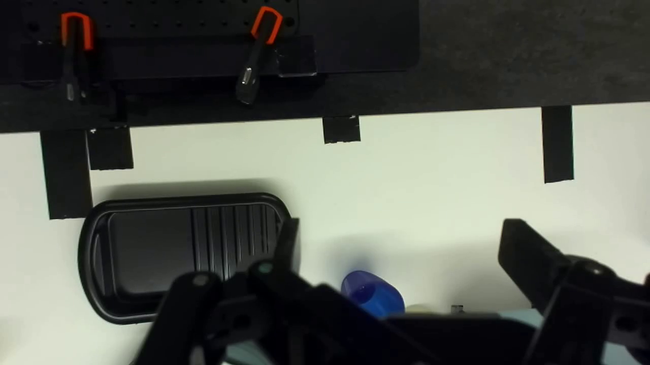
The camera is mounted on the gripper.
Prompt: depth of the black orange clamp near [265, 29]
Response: 16.3 inches

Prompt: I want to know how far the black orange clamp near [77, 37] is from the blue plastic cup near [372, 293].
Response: 17.5 inches

